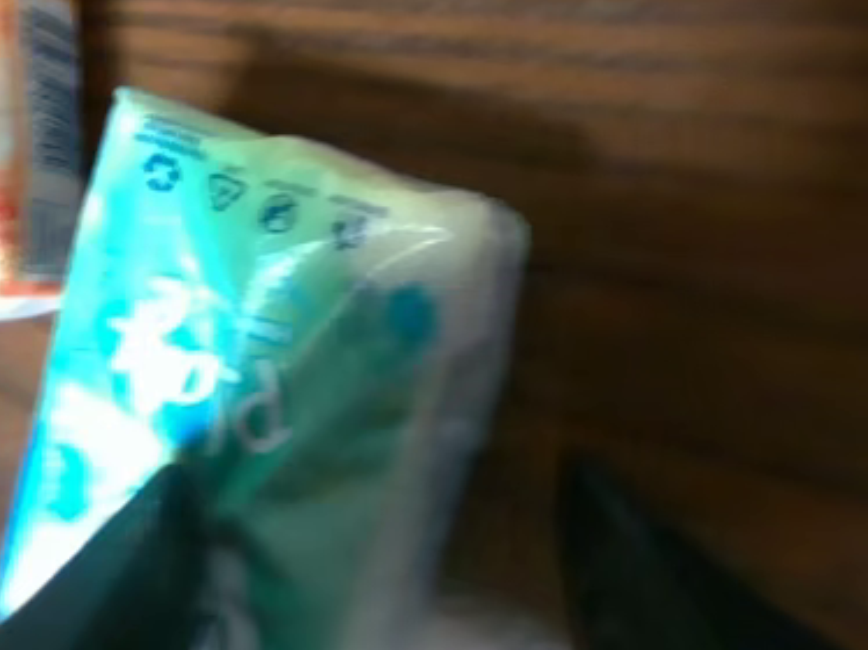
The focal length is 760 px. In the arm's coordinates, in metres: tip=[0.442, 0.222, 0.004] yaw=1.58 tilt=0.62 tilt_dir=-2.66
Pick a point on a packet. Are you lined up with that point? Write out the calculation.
Packet: pixel (281, 337)
Going straight down, the gripper lands at: (358, 526)
Offset right in the image ≈ -0.001 m
Offset up in the image ≈ 0.024 m
Image right, in the arm's axes = (cos(yaw), sin(yaw)) = (cos(1.58), sin(1.58)) = (-0.009, 1.000)
Image up, in the arm's axes = (-sin(yaw), cos(yaw)) = (-1.000, -0.009)
Move = offset right × image right + offset up × image up = -0.001 × (-0.009, 1.000) + 0.024 × (-1.000, -0.009) = (-0.024, -0.001) m
Target = tip + move = (0.442, 0.222) + (-0.024, -0.001) = (0.418, 0.221) m
Distance to move = √((-0.024)² + (-0.001)²) = 0.024 m
Lined up (within 0.02 m)? 0.024 ≥ 0.02, so no
